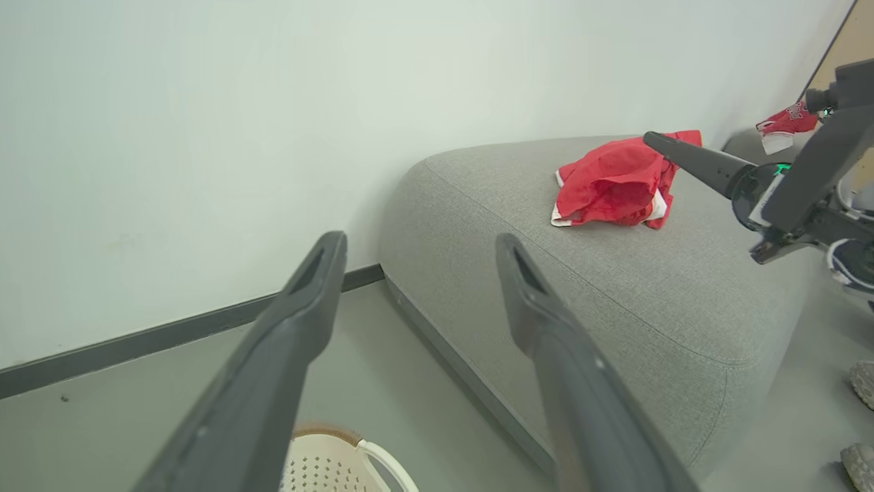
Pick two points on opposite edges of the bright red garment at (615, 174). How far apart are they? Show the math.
Physical size ≈ 10.2 cm
Opposite edges: (614, 222), (617, 141)
Apparent size = sqrt((617 - 614)^2 + (222 - 141)^2) = 81 px
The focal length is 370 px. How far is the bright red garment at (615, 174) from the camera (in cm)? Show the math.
Distance = focal length * physical size / apparent size = 370 * 10.2 / 81 = 46.6 cm
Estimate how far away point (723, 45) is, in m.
1.14
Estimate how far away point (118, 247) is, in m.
0.50
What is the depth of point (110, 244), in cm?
48.7
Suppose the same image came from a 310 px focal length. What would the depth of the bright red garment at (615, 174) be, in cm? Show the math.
Distance = focal length * physical size / apparent size = 310 * 10.2 / 81 = 39.0 cm
